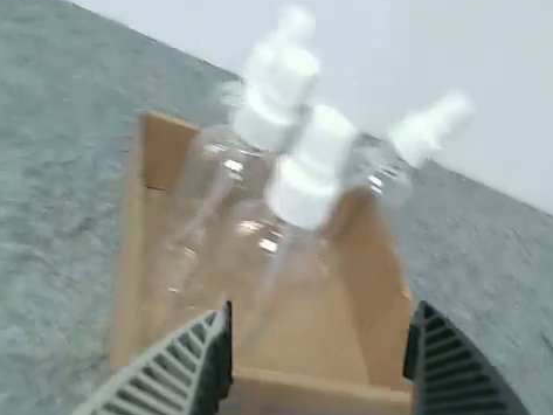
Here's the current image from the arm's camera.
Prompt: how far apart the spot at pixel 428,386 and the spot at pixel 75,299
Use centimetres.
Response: around 22.3 centimetres

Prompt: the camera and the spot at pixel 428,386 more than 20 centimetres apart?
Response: nope

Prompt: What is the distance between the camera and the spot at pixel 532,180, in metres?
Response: around 0.686 metres

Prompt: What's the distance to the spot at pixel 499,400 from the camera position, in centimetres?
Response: around 8.4 centimetres

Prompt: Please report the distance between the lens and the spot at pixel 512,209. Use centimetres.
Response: around 59.3 centimetres

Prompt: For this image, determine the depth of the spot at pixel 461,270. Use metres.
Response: around 0.479 metres

